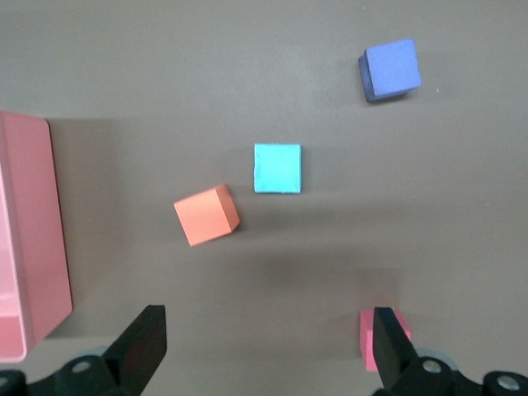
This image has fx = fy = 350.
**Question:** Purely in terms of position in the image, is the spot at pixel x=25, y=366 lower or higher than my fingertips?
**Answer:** Lower.

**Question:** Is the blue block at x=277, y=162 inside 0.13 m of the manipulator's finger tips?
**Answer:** No.

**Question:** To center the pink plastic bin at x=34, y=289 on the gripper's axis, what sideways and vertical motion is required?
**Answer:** Left 0.330 m, down 0.104 m.

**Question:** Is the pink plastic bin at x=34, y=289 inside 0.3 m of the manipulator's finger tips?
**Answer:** No.

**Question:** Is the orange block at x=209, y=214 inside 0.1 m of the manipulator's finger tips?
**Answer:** No.

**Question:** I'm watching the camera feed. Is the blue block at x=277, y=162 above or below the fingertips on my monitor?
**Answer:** Above.

